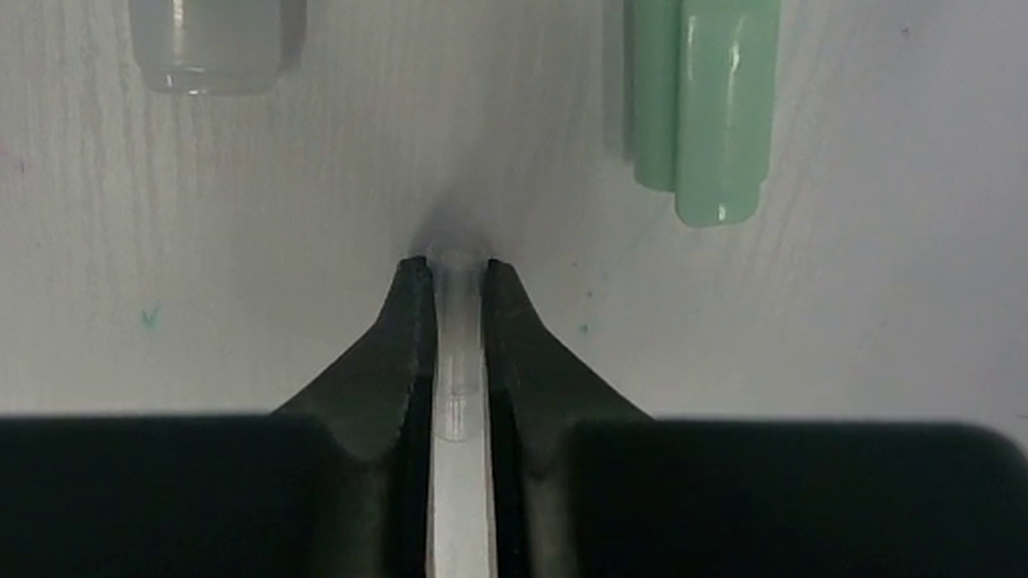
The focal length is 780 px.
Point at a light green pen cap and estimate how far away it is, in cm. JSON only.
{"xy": [706, 0], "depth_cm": 12.0}
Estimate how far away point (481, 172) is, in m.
0.145
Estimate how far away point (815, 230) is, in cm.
15.3
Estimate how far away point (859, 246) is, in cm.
15.5
